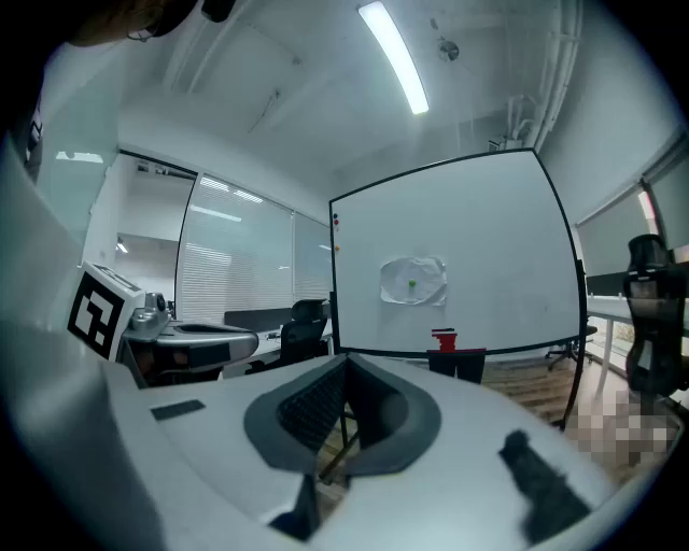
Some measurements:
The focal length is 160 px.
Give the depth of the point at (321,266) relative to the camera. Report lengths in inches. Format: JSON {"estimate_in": 106.2}
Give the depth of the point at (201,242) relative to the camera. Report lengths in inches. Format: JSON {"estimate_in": 50.8}
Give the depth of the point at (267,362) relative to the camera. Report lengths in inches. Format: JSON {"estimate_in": 45.6}
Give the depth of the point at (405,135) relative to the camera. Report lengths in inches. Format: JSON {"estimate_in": 89.8}
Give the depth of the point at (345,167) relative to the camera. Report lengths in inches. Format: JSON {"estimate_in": 123.7}
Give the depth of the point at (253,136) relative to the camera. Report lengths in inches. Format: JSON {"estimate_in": 70.3}
